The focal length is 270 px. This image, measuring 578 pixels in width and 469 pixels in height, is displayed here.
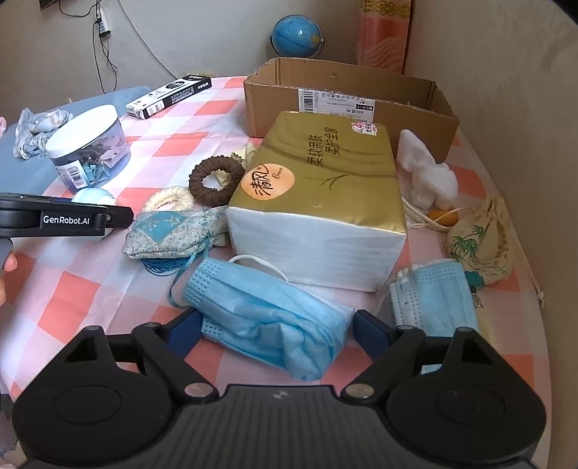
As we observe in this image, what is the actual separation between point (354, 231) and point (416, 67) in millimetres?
733

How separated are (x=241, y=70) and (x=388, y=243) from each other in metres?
1.353

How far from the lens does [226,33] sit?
1.019 metres

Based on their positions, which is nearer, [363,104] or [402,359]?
[402,359]

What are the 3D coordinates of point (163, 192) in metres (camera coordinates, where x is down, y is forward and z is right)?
(-0.038, 0.218, -0.109)

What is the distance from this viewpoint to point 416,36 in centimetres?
56.6

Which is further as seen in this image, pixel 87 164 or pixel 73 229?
pixel 87 164

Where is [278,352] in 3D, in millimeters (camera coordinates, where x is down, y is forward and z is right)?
(54, 116, -5)

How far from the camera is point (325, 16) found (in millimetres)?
910

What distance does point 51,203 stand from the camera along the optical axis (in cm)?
10.9

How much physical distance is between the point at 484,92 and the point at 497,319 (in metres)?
0.325

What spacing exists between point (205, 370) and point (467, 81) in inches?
20.22

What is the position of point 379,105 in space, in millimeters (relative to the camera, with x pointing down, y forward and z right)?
(-126, 234, 88)

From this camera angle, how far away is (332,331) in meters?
0.112

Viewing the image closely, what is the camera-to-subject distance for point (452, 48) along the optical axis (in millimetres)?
361

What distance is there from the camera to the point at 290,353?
10.8cm

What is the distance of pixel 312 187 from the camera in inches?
5.77

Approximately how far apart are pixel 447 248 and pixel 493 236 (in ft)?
0.141

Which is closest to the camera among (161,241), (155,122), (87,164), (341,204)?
(341,204)

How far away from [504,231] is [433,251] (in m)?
0.068

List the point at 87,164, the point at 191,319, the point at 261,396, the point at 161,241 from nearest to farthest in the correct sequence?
1. the point at 261,396
2. the point at 191,319
3. the point at 161,241
4. the point at 87,164

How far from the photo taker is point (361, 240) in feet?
0.446

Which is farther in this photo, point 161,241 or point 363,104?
point 363,104
